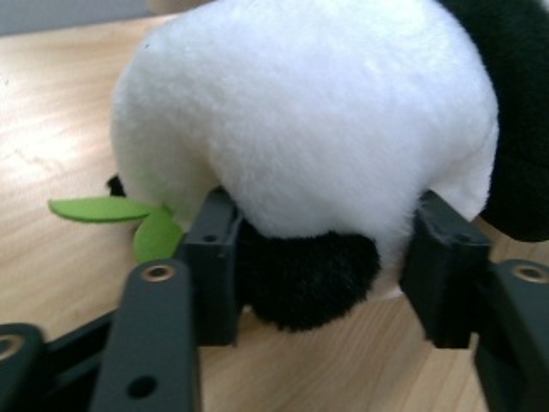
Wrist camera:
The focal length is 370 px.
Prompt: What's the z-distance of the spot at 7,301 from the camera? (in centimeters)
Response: In camera coordinates, the spot at 7,301 has a depth of 14.2 cm.

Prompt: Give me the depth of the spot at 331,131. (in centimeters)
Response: The spot at 331,131 has a depth from the camera of 8.2 cm.

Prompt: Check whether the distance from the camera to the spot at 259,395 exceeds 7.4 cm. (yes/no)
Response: Yes.

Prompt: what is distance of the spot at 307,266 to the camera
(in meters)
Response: The depth of the spot at 307,266 is 0.087 m.

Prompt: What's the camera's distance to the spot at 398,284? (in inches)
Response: The z-distance from the camera to the spot at 398,284 is 3.8 in.

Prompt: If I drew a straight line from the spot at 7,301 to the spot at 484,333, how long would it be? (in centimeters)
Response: Measured in 3D, the distance from the spot at 7,301 to the spot at 484,333 is 15.9 cm.

